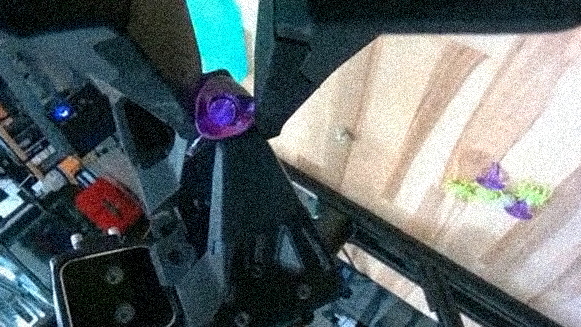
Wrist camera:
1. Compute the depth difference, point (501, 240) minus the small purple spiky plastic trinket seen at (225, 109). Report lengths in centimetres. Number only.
33.7
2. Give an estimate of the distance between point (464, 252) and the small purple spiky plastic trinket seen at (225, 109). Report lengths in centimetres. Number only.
46.5
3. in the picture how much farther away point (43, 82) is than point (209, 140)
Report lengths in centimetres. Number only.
350.1
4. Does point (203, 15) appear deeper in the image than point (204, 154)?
Yes
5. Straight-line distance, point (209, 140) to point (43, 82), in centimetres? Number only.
426.4
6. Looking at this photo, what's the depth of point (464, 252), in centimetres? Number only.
49.1
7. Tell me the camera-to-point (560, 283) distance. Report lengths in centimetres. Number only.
42.7
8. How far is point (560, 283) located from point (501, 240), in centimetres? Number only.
6.9
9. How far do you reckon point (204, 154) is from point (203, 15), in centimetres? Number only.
35.5
